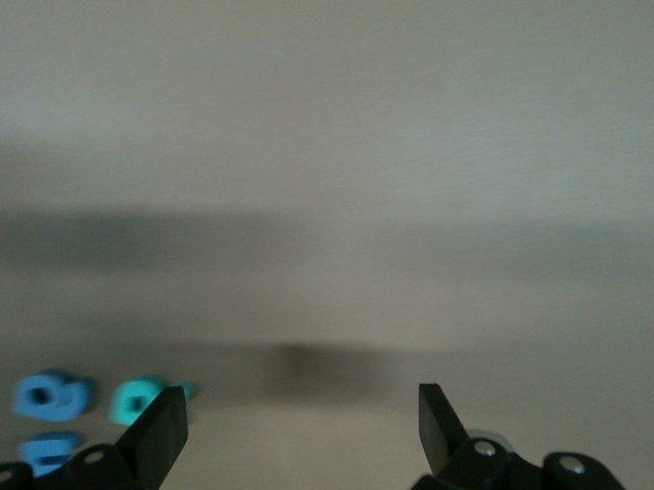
the surface at <373, 55> distance from viewpoint:
19.8 cm.
measured distance the surface at <555, 373> to the surface at <373, 55>:
19.9 cm.
the surface at <555, 373> range from camera:
22.1 cm.
the surface at <35, 432> camera depth:
21.2 cm.
the surface at <360, 208> to the surface at <434, 324> dist:
7.5 cm.
